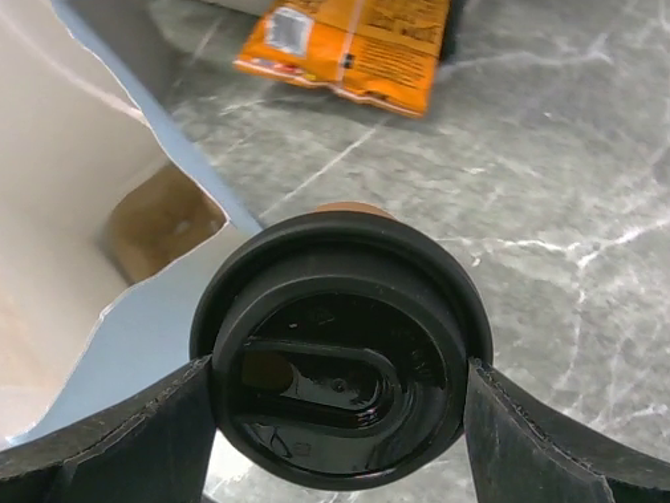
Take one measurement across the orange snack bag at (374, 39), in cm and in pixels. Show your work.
Physical span ≈ 14.8 cm
Endpoints: (266, 13), (436, 55)
Span in the image = √((436 − 266)² + (55 − 13)²) = 175 px
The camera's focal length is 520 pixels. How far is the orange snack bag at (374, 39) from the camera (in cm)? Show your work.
Distance = focal length × physical span / span in the image = 520 × 14.8 / 175 = 44.0 cm
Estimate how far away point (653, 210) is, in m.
0.442
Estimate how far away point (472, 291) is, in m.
0.147
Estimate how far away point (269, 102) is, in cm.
49.7
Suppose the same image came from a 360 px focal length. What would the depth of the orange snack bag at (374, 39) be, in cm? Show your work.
Distance = focal length × physical span / span in the image = 360 × 14.8 / 175 = 30.4 cm
